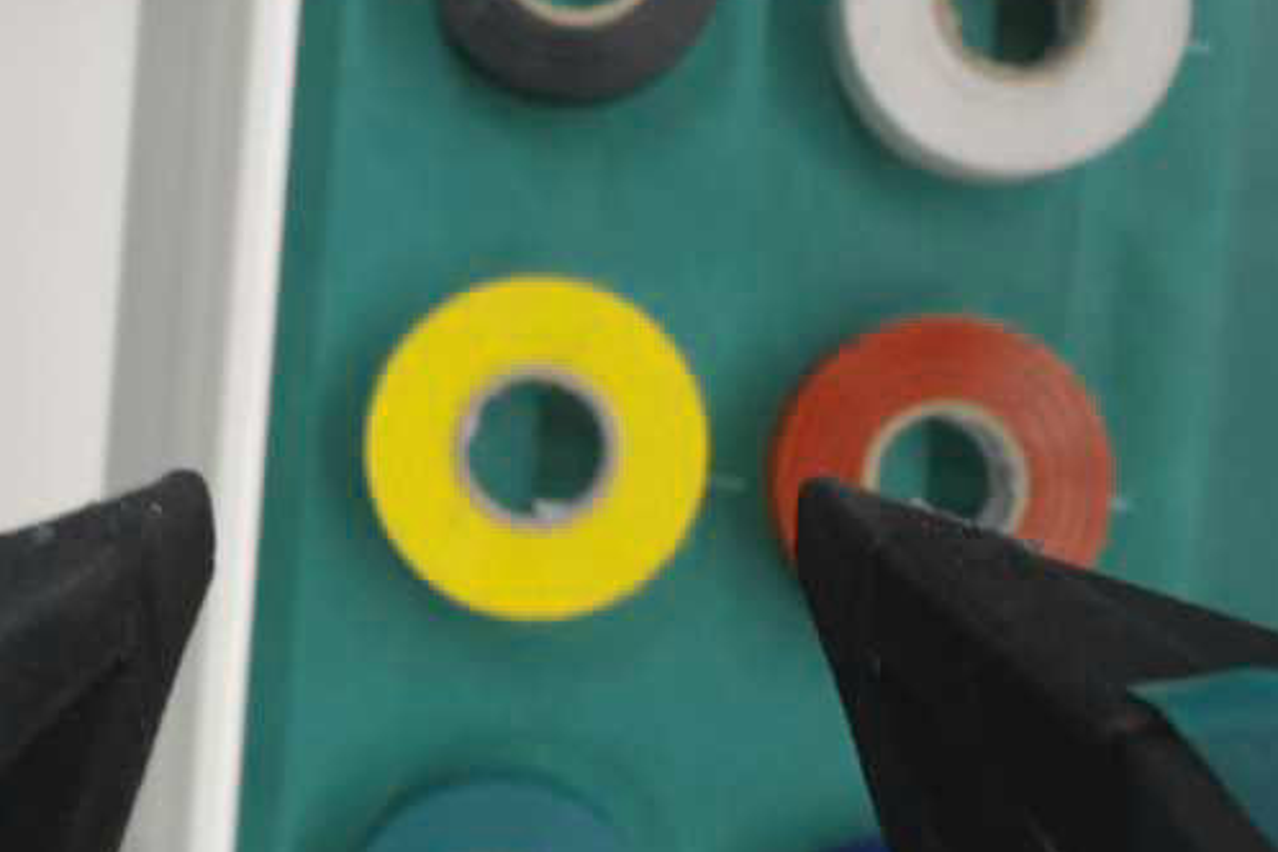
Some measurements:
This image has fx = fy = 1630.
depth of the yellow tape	360 millimetres
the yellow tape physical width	75 millimetres
